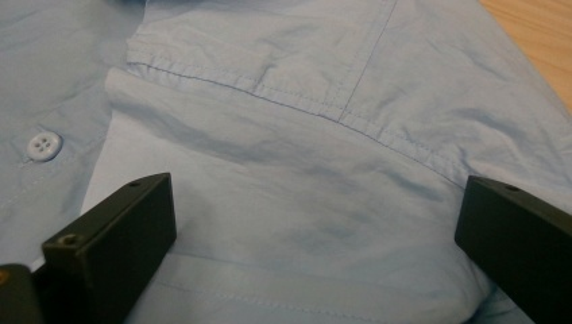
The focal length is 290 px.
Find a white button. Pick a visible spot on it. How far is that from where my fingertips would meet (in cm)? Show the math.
Where the fingertips would meet: at (308, 179), depth ≈ 11.2 cm
White button: at (45, 145), depth ≈ 10.6 cm
Ahead = object depth − fingertip depth = 10.6 − 11.2 = -0.6 cm
Right of the fingertips ≈ -9.7 cm
Down from the fingertips ≈ -1.3 cm
Total distance = √(ahead² + right² + down²) = √((-0.6)² + (-9.7)² + (-1.3)²) = 9.8 cm
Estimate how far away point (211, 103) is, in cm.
11.1
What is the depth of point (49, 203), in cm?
9.9
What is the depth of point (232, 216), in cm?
9.4
